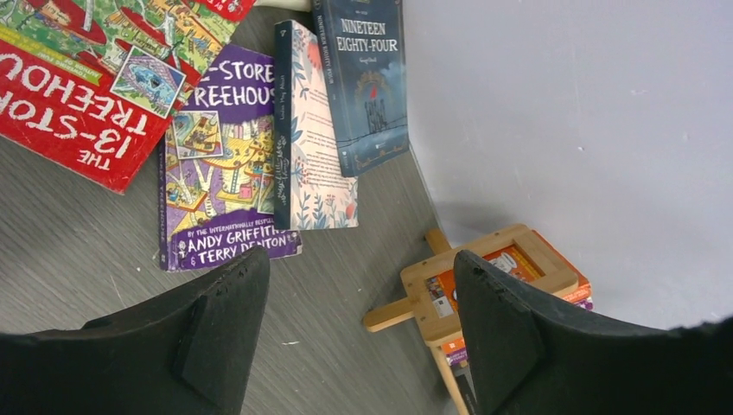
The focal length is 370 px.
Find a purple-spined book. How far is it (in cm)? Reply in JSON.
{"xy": [217, 183], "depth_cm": 32.7}
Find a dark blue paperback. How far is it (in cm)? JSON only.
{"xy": [360, 34], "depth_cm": 42.3}
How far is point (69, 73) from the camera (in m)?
0.241
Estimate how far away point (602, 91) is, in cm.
41.3
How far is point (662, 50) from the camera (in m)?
0.362
